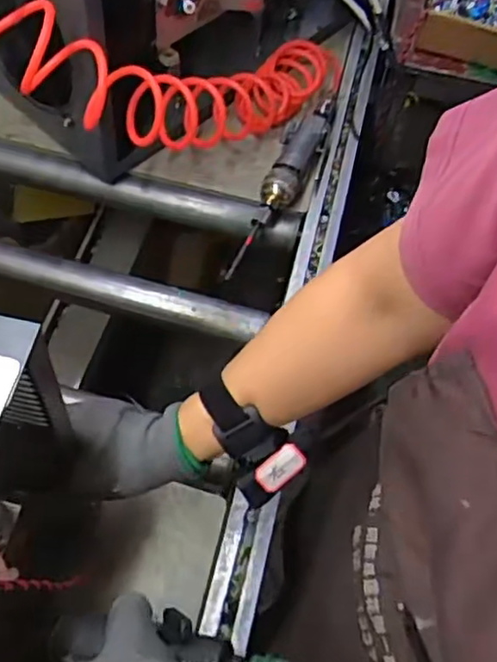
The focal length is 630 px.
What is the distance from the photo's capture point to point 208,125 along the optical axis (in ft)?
2.591

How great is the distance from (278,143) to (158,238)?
0.439 m

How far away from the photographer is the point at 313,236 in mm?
720

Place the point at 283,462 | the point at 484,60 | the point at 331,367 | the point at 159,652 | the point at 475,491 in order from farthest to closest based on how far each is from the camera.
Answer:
the point at 484,60 > the point at 283,462 > the point at 331,367 > the point at 159,652 > the point at 475,491

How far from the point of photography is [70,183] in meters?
0.770

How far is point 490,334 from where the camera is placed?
0.280m

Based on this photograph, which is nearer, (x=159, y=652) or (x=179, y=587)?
(x=159, y=652)

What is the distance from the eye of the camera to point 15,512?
0.463 m

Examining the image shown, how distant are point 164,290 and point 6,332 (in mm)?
386

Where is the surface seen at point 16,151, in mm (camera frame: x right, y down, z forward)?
(-292, -227, 760)

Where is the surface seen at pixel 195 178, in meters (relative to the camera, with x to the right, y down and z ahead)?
(-0.064, -0.186, 0.757)

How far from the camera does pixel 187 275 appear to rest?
123.2cm

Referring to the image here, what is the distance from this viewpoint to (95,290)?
27.44 inches

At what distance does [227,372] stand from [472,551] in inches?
8.50

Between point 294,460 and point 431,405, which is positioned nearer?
point 431,405

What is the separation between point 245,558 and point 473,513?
13.03 inches

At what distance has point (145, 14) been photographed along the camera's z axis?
26.93 inches

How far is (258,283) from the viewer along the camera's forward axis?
1.261 metres

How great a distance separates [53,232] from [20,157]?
0.414 metres

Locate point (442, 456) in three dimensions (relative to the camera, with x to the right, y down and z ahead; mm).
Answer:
(84, 54, 293)

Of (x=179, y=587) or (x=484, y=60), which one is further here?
(x=484, y=60)

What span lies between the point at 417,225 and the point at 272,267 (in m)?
0.901

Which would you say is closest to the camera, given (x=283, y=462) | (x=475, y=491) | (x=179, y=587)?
(x=475, y=491)
